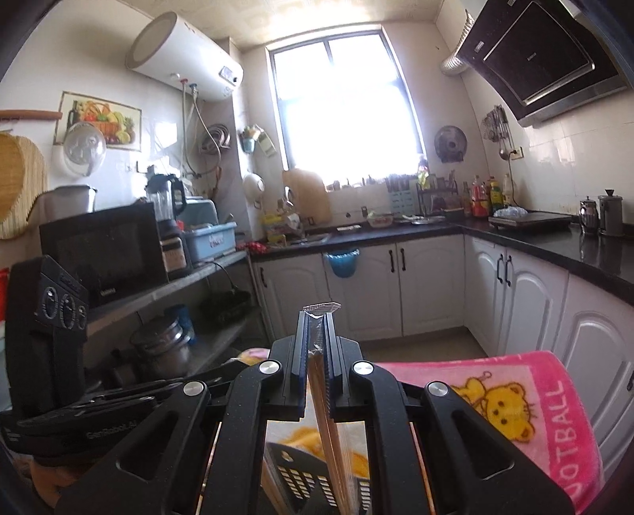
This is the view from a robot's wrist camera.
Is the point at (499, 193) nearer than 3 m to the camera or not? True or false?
true

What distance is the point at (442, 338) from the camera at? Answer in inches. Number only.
51.6

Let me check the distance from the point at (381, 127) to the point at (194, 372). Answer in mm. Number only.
2047

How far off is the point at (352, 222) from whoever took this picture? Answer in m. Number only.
1.842

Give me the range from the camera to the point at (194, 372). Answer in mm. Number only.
792

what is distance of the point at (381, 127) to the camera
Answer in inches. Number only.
67.5

